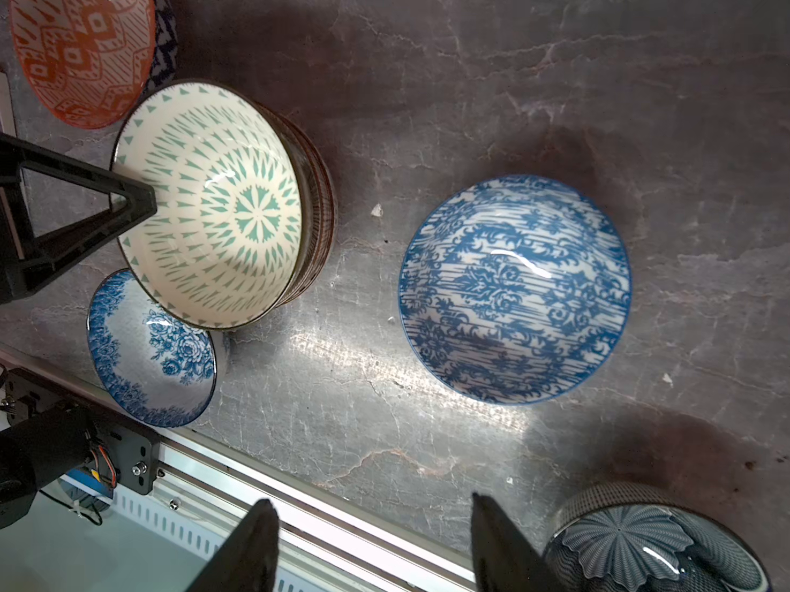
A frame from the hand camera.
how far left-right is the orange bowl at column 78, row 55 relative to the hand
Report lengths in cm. Left: 22.1 cm.
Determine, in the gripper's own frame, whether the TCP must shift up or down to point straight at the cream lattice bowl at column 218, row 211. Up.
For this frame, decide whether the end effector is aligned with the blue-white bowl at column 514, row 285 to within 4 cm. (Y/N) N.
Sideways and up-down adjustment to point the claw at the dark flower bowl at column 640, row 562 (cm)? Right: 18.8 cm / down: 16.7 cm.
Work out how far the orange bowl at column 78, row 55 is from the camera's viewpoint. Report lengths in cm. About 27.0 cm.
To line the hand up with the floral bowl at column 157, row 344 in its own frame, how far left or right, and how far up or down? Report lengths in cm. Left: 19.0 cm / down: 7.7 cm.
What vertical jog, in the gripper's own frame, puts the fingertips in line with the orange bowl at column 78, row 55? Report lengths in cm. Up: 13.0 cm.
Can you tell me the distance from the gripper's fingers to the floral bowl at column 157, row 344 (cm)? About 29.5 cm.
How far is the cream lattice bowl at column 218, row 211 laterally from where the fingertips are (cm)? Left: 10.0 cm.
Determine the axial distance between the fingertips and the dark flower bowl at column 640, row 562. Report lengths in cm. About 9.1 cm.
